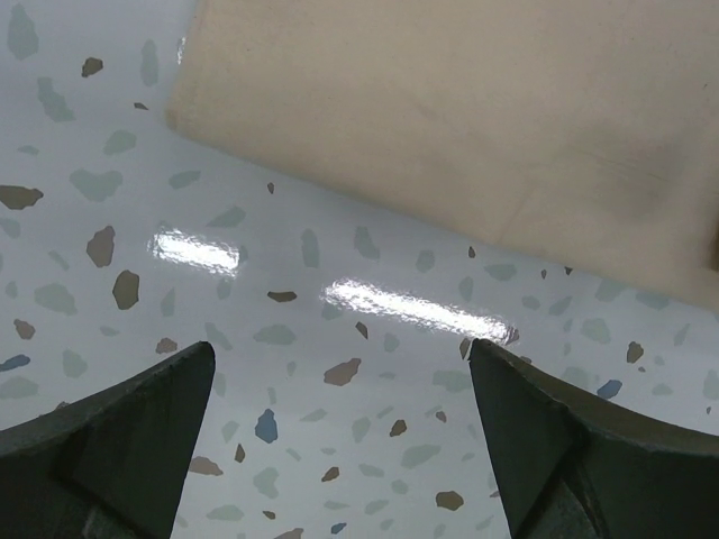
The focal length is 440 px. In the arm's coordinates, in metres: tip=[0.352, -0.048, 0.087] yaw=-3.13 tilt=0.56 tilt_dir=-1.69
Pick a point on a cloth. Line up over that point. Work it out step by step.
Cloth: at (543, 128)
Going straight down, the gripper lands at: (336, 279)
Gap right in the image ~ 0.099 m
Gap up in the image ~ 0.074 m
Image right, in the arm's axes = (cos(yaw), sin(yaw)) = (cos(-3.13), sin(-3.13)) = (-1.000, -0.012)
Image up, in the arm's axes = (-sin(yaw), cos(yaw)) = (0.012, -1.000)
Move = gap right * image right + gap up * image up = 0.099 * (-1.000, -0.012) + 0.074 * (0.012, -1.000) = (-0.098, -0.075) m
New position = tip + move = (0.352, -0.048) + (-0.098, -0.075) = (0.254, -0.123) m
Distance to move = sqrt((-0.098)**2 + (-0.075)**2) = 0.123 m
Lined up before the move (within 0.02 m)? 0.123 >= 0.02, so no
